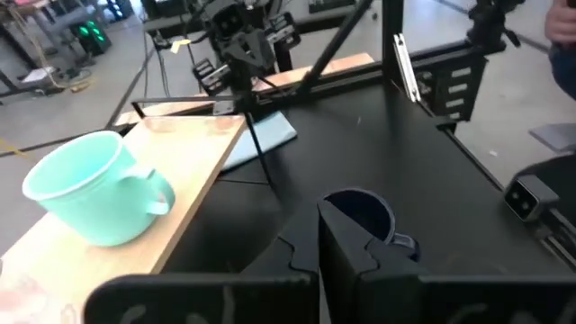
Who's closer to the camera, the spot at pixel x=301, y=240 or the spot at pixel x=259, y=232?
Answer: The spot at pixel x=301, y=240
What's the range from the camera to the spot at pixel x=236, y=14 (cm)?
Answer: 44.5 cm
Which is nearer in depth, the spot at pixel x=120, y=103 or the spot at pixel x=544, y=103?
Answer: The spot at pixel x=544, y=103
The spot at pixel x=104, y=94 vs the spot at pixel x=398, y=223: is the first one nearer the camera?
Answer: No
